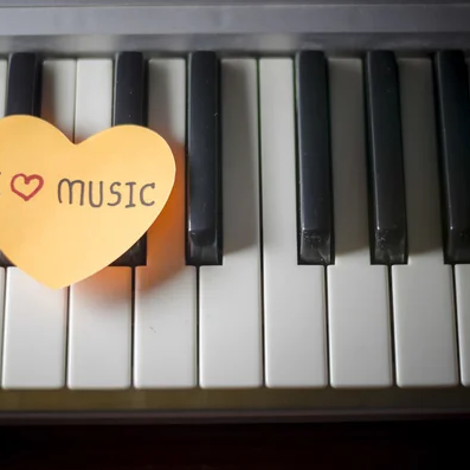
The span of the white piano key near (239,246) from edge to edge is 22 millimetres.
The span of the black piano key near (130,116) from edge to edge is 11 millimetres.
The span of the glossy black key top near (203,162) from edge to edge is 12 millimetres.
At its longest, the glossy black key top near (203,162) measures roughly 77 millimetres.
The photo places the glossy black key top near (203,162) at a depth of 381 millimetres.
